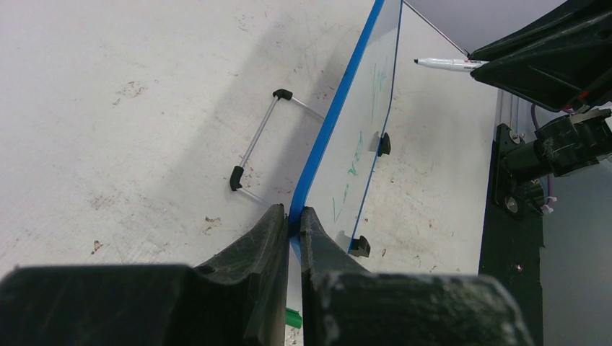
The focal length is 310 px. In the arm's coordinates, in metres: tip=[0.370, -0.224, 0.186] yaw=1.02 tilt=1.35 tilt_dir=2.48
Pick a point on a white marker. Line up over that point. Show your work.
White marker: at (457, 65)
Going straight down, the gripper lands at: (219, 265)
Gap right in the image ≈ 0.143 m
Gap up in the image ≈ 0.148 m
Image right, in the arm's axes = (cos(yaw), sin(yaw)) = (cos(1.02), sin(1.02)) = (0.523, 0.852)
Image up, in the arm's axes = (-sin(yaw), cos(yaw)) = (-0.852, 0.523)
Move = gap right × image right + gap up × image up = 0.143 × (0.523, 0.852) + 0.148 × (-0.852, 0.523) = (-0.051, 0.199) m
New position = tip + move = (0.370, -0.224) + (-0.051, 0.199) = (0.319, -0.025) m
Length of the move = √((-0.051)² + 0.199²) = 0.205 m
Lined up already (within 0.02 m)? 0.205 ≥ 0.02, so no
